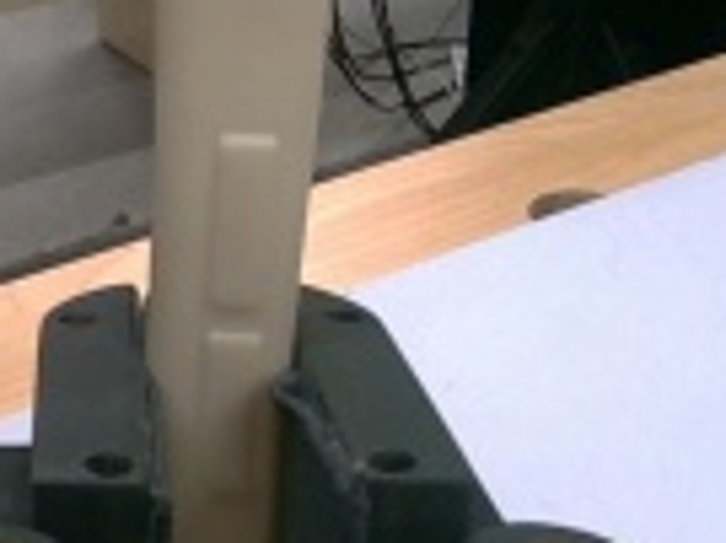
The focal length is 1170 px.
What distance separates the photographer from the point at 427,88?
1950mm

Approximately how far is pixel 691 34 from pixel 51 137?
3.003ft

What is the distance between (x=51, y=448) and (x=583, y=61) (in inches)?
62.58

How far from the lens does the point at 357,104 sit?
6.260ft

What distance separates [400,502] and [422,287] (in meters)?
0.358

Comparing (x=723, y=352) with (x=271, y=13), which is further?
(x=723, y=352)

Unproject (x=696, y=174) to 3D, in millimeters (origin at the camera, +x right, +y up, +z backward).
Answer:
(132, 39, -530)

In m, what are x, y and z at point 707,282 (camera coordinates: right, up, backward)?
(0.119, -0.005, -0.459)

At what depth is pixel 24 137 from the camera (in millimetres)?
1798

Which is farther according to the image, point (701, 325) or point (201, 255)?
point (701, 325)

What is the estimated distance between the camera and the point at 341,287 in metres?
0.470

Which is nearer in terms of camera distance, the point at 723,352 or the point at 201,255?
the point at 201,255

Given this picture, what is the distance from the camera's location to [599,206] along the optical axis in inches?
19.65

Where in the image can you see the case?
[250,77]

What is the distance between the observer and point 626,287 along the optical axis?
0.451m

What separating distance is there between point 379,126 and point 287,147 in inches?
72.71

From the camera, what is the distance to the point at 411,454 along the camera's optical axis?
0.268ft

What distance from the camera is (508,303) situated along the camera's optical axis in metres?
0.434
